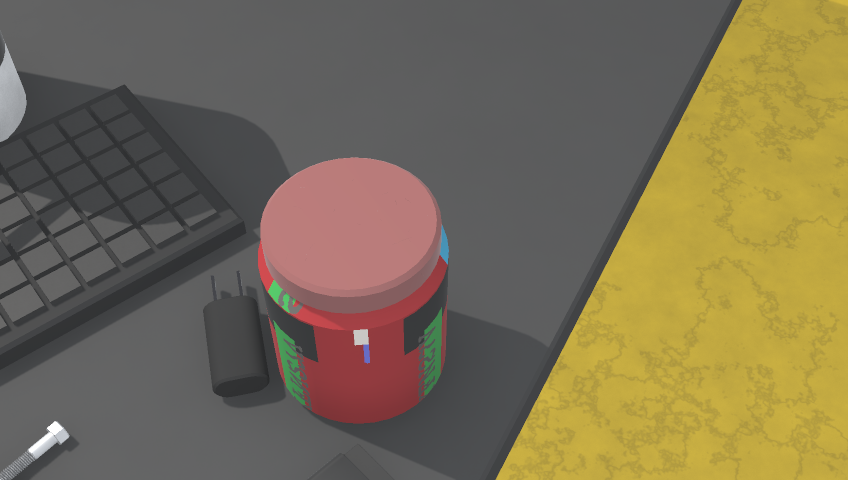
What's the distance from my viewpoint to the charger at (235, 344), in mm? Roughly is fine. -> 484
How far is the bolt at (36, 450) from me, looking through this camera, in mm? Roughly is fine. -> 460
How long would a straight line from the jar at (355, 288) to the bolt at (36, 450) be, in mm? Roughly is fine. -> 173
Find the depth of the jar at (355, 288). (Unit: mm) Roughly is fine. -> 399
What's the range from the camera to the spot at (45, 141), in mm? Roughly is fine. -> 565
In terms of depth, which comes first from the camera: the spot at (15, 251) or the spot at (767, 441)? -> spot at (15, 251)
What distance is the spot at (10, 209) from the camera at, in mm? Roughly is fine. -> 535
What depth would a depth sensor at the camera report for the spot at (216, 237), in mm? Roughly is fine. -> 531
